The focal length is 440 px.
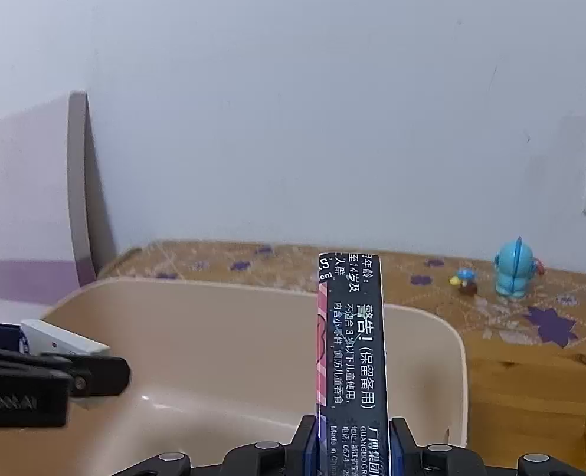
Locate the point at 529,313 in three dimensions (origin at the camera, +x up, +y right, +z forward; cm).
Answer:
(-7.8, 26.6, 44.3)

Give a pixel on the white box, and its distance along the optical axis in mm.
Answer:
(64,348), 190 mm

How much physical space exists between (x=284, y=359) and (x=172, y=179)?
48.5cm

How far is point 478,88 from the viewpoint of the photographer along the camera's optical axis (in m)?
0.503

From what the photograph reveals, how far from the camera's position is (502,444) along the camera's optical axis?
280 mm

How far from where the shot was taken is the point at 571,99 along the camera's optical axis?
0.460m

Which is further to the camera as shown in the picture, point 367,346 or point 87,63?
point 87,63

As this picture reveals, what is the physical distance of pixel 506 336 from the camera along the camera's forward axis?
0.408m

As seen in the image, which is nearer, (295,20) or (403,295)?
(403,295)

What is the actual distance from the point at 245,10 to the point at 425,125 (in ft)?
0.981

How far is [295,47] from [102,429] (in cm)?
50.7

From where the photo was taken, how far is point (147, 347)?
0.357 m

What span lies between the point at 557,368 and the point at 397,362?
0.676 feet

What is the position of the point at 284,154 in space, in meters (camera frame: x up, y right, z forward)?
(0.120, -0.014, 0.630)

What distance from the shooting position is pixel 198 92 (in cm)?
63.9

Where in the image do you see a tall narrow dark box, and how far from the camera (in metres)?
(353, 373), 0.124 metres

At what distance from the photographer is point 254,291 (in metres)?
0.299

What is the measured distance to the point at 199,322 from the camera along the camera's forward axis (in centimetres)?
32.6

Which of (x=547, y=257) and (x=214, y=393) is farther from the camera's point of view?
(x=547, y=257)
